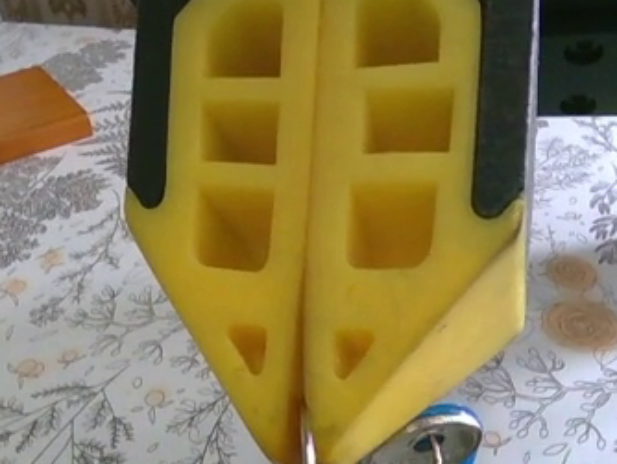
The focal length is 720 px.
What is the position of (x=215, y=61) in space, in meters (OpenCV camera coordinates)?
(-0.013, -0.023, 0.098)

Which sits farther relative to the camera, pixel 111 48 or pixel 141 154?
pixel 111 48

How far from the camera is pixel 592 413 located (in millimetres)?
310

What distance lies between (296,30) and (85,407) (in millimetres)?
273

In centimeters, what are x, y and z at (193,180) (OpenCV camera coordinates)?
(-1.5, -0.7, 9.3)

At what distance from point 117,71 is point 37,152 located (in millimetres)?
149

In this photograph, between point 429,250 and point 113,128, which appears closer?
point 429,250

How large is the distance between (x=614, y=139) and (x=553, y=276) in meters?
0.170

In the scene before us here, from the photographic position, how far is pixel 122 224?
0.442m

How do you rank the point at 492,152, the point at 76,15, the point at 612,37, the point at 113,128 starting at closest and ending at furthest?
the point at 492,152 → the point at 612,37 → the point at 113,128 → the point at 76,15

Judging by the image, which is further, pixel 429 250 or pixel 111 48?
pixel 111 48

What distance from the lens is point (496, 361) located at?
337 mm

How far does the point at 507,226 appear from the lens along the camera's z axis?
81 millimetres

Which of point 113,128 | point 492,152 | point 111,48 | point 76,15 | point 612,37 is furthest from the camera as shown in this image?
point 76,15

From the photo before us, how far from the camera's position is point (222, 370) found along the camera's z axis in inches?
3.47

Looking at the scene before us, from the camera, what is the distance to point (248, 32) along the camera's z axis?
0.322 feet

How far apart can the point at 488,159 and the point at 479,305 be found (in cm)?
1.7

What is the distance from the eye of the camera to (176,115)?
0.312 ft

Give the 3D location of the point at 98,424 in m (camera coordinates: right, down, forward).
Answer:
(-0.093, 0.085, 0.317)

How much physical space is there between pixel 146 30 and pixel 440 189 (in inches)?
1.83

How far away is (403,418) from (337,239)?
0.025 meters

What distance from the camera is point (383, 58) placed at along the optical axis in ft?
0.313

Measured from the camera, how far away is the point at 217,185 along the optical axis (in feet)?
0.302
